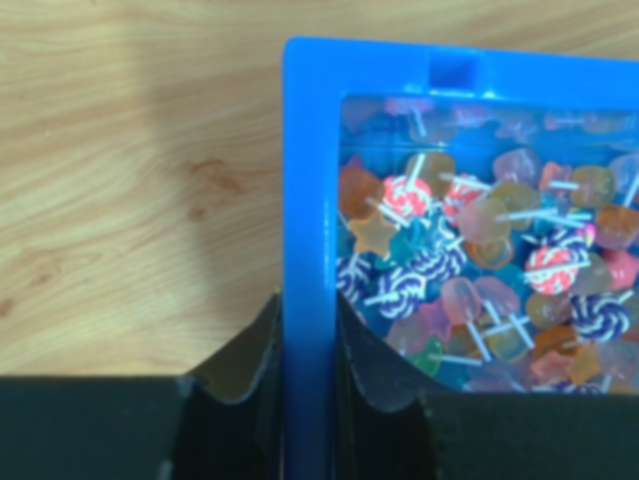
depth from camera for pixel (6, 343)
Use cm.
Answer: 19.6
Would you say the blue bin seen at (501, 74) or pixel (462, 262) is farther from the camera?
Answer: pixel (462, 262)
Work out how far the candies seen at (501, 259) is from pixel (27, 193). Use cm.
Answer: 21.9
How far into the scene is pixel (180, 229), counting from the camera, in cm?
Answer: 20.0
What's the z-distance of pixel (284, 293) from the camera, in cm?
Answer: 10.0
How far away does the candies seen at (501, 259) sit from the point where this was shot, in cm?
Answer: 21.0
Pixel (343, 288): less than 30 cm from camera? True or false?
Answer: True.
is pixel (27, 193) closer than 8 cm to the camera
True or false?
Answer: False.
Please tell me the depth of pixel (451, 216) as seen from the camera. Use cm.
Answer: 20.6
